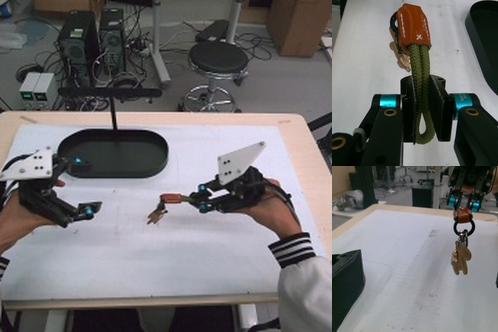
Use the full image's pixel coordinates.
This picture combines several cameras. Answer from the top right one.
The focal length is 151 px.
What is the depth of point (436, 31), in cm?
35.5
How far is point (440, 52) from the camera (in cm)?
32.2
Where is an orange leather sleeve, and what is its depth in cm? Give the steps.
Position in the image: (413, 26)
Endpoints: (398, 28), (427, 24)
Apparent size = √((427 − 398)² + (28 − 24)²) = 29 px
Real size ≈ 1.7 cm
Depth = focal length × real size / apparent size = 151 × 1.7 / 29 = 8.9 cm
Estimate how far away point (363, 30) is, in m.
0.33
